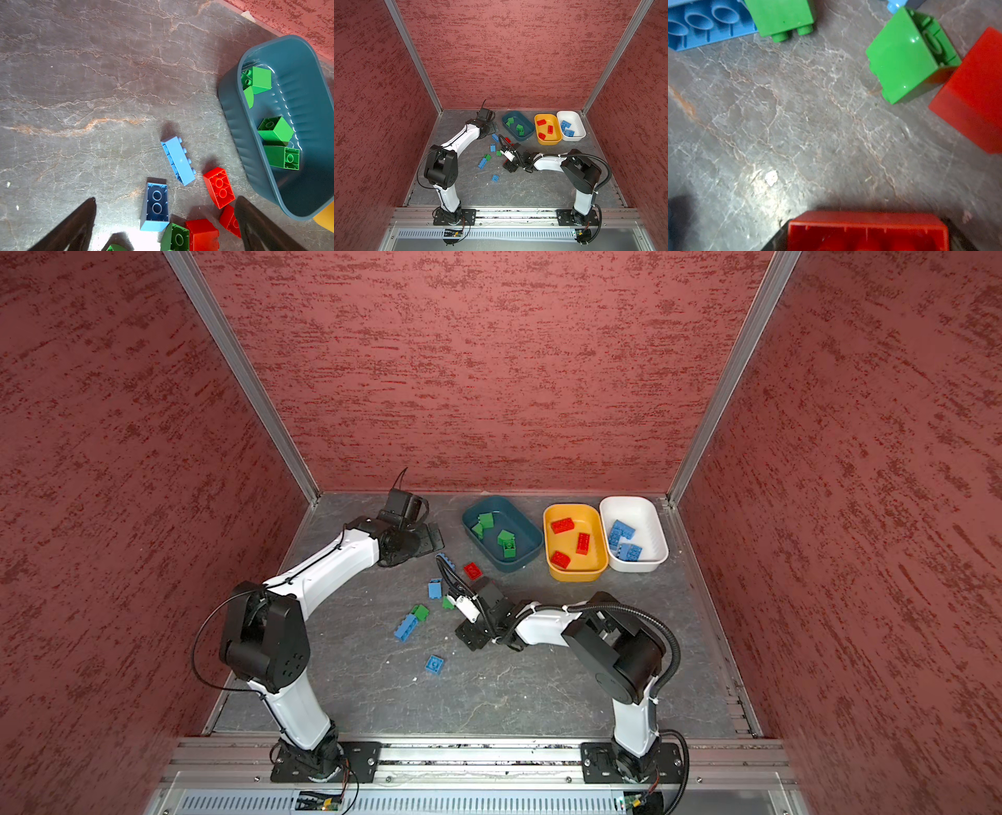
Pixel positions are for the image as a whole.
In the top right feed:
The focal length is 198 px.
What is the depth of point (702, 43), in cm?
12.8
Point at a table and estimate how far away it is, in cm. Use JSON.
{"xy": [799, 131], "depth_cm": 11.3}
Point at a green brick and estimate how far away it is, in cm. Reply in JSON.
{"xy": [909, 57], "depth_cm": 8.8}
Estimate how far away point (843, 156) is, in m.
0.11
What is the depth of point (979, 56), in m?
0.08
